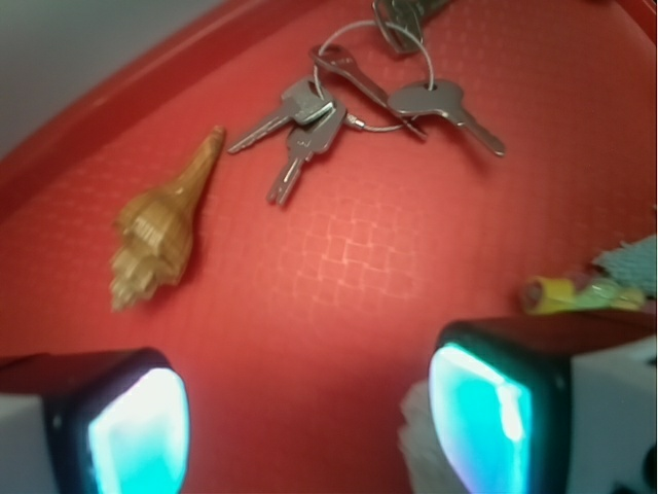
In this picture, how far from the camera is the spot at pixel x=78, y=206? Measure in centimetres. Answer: 15.4 centimetres
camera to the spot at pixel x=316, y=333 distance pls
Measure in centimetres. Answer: 13.0 centimetres
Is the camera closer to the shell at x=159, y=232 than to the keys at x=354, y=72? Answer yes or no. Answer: Yes
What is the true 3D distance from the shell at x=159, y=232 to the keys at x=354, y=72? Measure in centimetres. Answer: 10.2 centimetres
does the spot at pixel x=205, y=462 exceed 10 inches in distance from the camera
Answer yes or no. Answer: No
